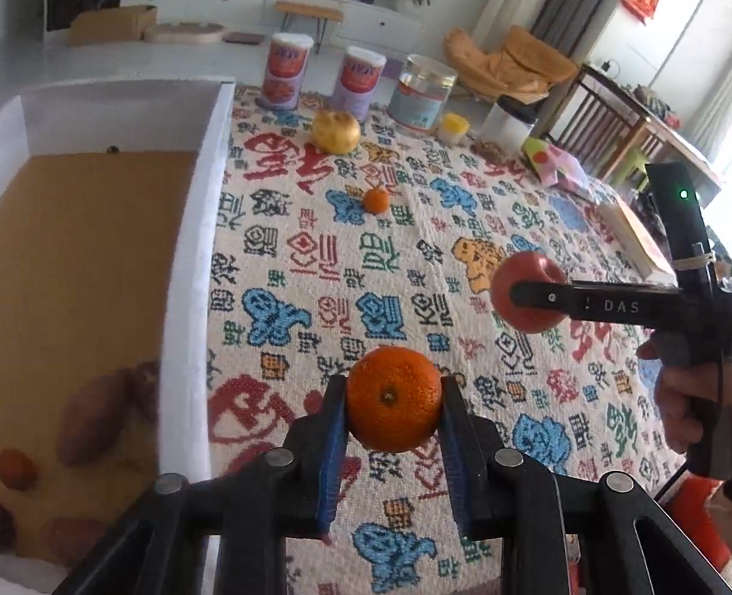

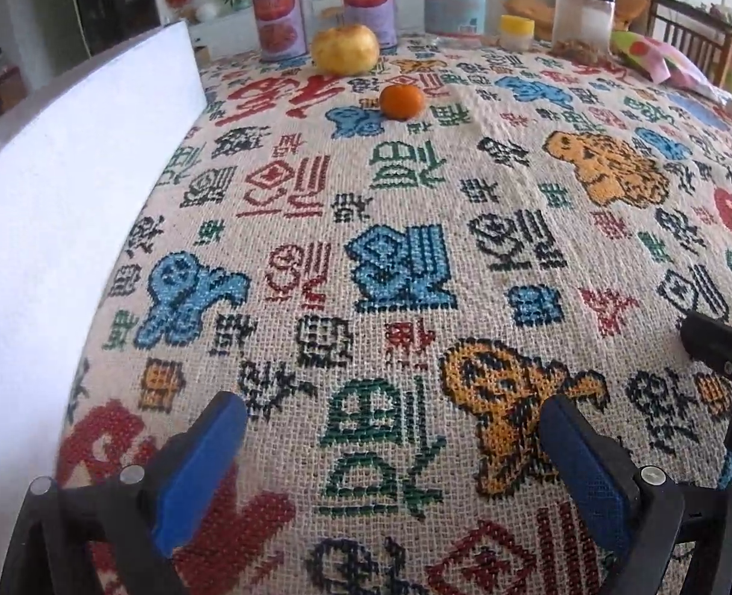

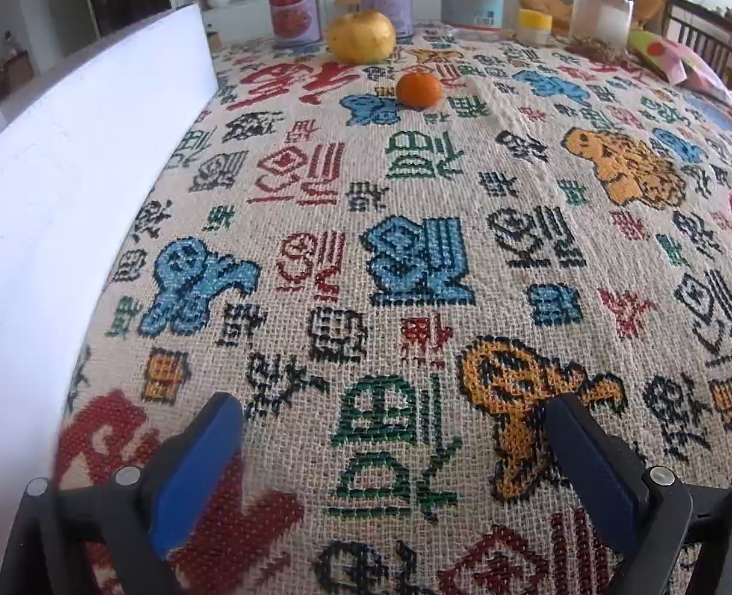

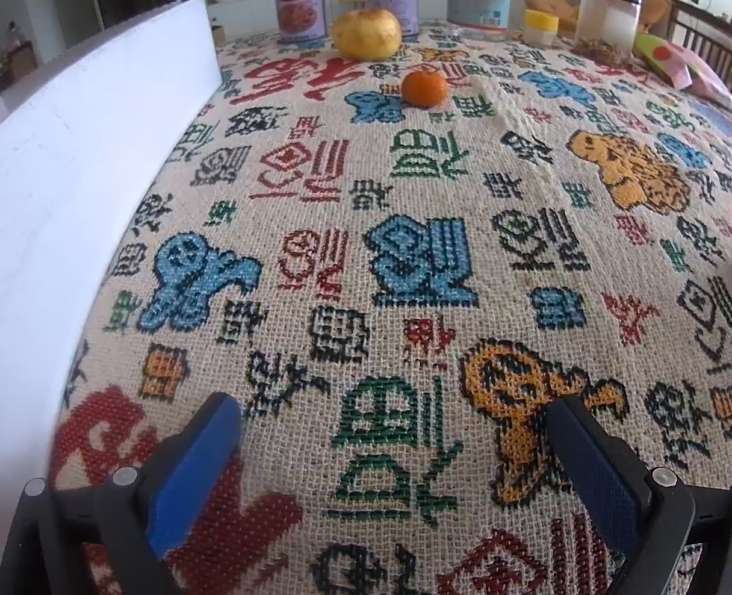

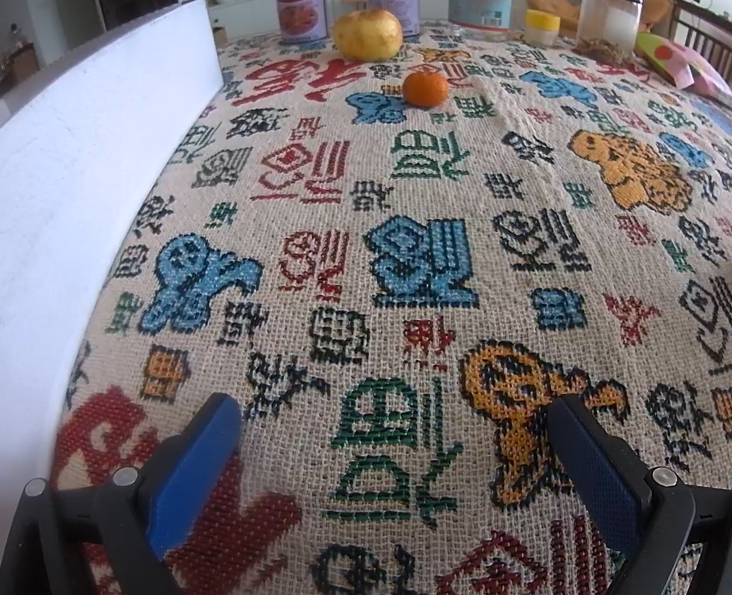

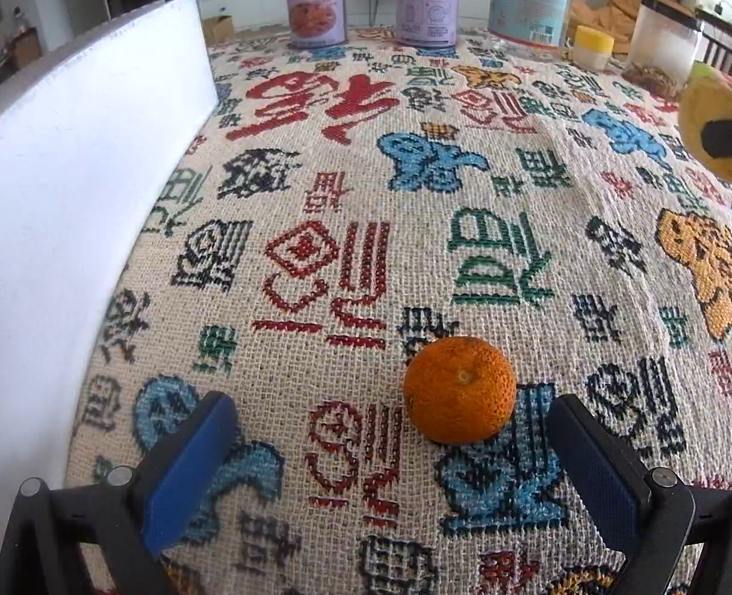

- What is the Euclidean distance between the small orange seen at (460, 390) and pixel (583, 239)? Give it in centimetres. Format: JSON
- {"value_cm": 10.6}
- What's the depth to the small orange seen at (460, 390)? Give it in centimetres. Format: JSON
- {"value_cm": 9.0}
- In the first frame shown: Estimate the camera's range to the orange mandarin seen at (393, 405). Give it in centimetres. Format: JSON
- {"value_cm": 10.2}
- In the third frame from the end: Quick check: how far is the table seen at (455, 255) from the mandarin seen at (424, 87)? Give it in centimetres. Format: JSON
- {"value_cm": 14.2}
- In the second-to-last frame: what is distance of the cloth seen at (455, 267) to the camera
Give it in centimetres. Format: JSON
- {"value_cm": 14.4}
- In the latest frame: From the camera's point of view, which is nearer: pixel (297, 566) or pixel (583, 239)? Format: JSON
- {"value": "pixel (297, 566)"}
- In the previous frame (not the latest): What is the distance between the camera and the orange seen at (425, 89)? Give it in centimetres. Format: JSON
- {"value_cm": 21.8}
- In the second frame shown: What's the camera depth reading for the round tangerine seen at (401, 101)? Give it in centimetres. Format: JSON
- {"value_cm": 23.1}
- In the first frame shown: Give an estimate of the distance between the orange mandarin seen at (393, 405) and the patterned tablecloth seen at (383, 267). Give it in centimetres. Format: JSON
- {"value_cm": 28.3}
